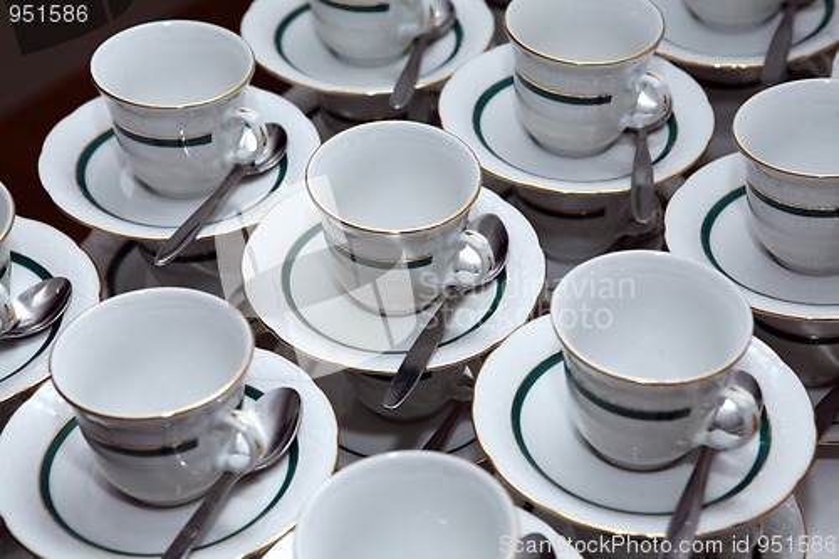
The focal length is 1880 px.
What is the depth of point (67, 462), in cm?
79.8
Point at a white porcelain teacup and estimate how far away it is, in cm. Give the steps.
Location: (160, 390)
Opposite edges: (121, 294), (200, 494)
Size in pixels = √((200 - 121)² + (494 - 294)²) = 215 px
Physical size ≈ 9.1 cm
Depth = focal length × physical size / size in pixels = 1880 × 9.1 / 215 = 79.6 cm
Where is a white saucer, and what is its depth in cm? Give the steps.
Location: (618, 492)
Opposite edges: (474, 418), (806, 472)
Size in pixels = √((806 - 474)² + (472 - 418)²) = 336 px
Physical size ≈ 14.1 cm
Depth = focal length × physical size / size in pixels = 1880 × 14.1 / 336 = 78.9 cm
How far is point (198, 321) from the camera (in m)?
0.804
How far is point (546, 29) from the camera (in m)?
0.993
